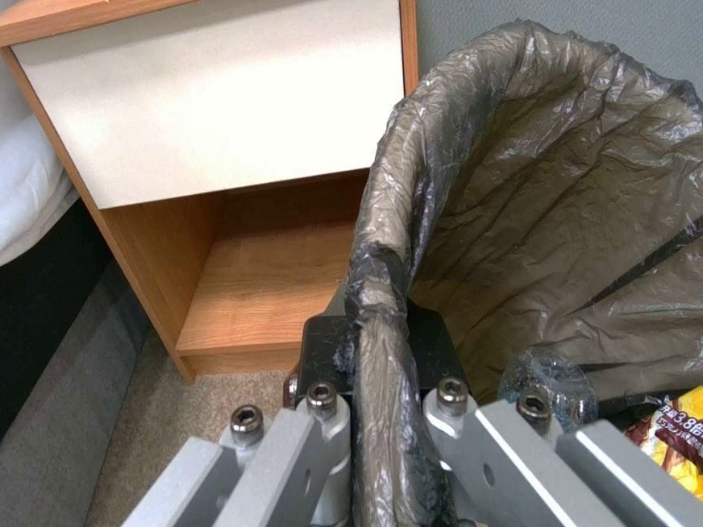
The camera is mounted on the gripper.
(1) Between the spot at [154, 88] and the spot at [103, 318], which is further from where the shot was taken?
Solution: spot at [103, 318]
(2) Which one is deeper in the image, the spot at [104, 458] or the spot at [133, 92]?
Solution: spot at [104, 458]
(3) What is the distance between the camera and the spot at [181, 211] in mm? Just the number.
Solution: 581
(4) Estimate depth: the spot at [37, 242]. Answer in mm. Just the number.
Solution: 377
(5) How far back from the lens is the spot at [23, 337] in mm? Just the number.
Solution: 388
